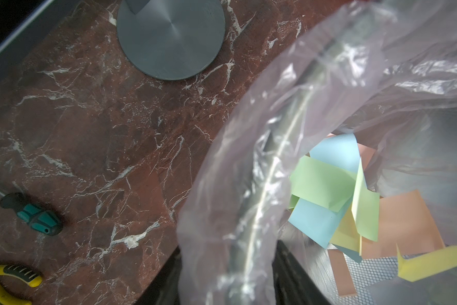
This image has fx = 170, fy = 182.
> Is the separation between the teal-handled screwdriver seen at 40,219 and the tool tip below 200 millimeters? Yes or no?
No
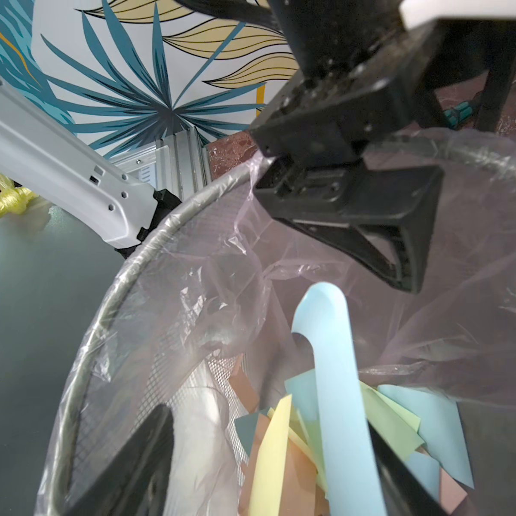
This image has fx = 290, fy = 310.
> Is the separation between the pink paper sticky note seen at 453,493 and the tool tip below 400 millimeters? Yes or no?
Yes
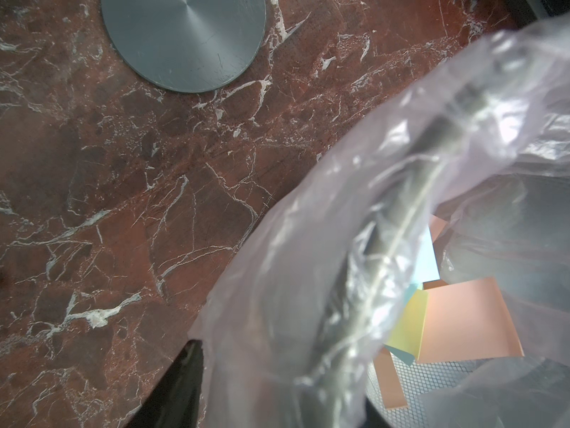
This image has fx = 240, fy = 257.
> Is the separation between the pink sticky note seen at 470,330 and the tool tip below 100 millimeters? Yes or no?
No
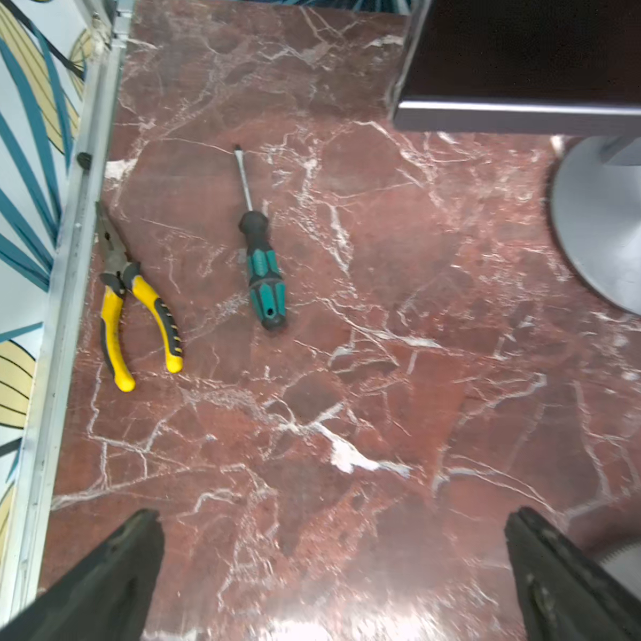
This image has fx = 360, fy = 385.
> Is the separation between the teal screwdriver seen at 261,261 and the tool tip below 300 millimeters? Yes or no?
Yes
